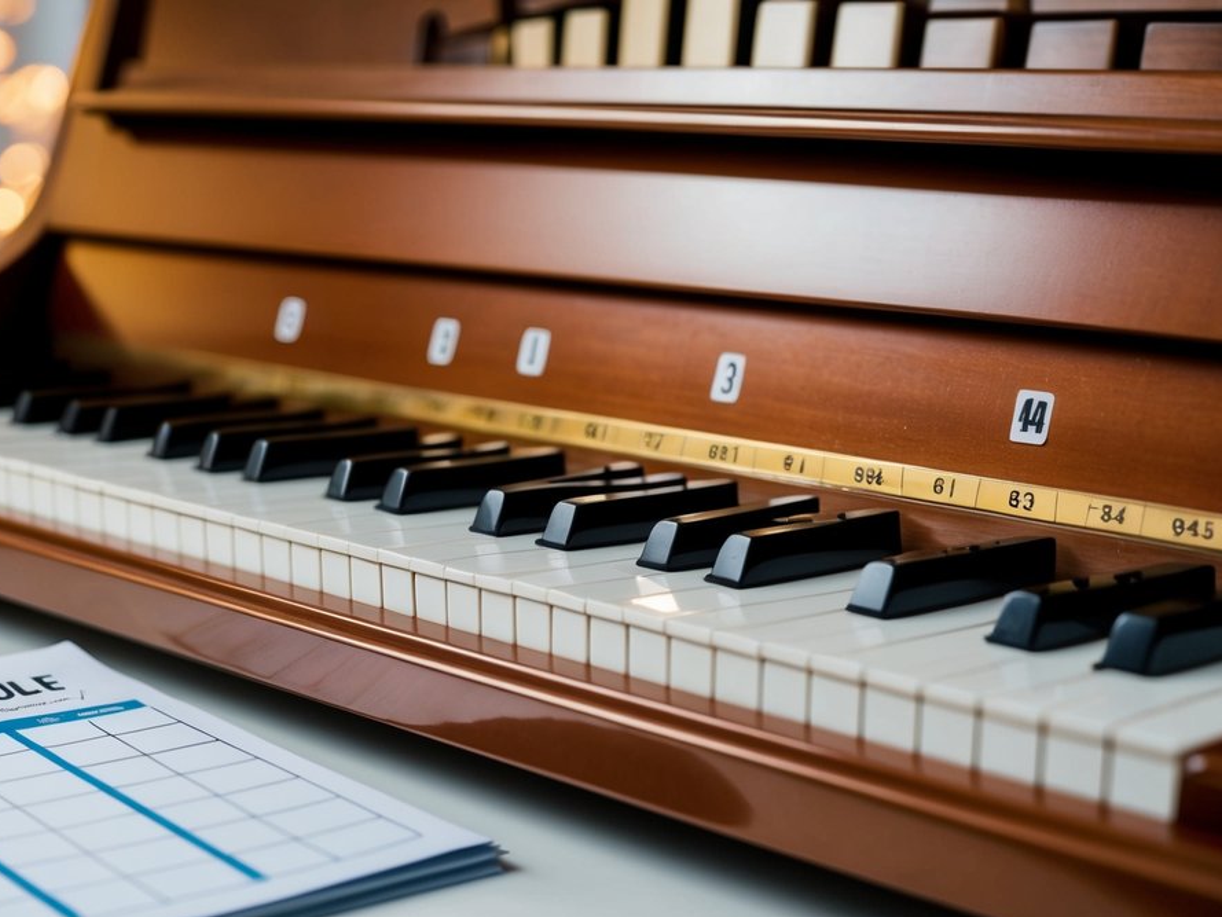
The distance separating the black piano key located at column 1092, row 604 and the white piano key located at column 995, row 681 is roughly 6 centimetres.
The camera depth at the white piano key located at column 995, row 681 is 77 centimetres.
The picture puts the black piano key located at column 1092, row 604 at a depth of 81 centimetres.
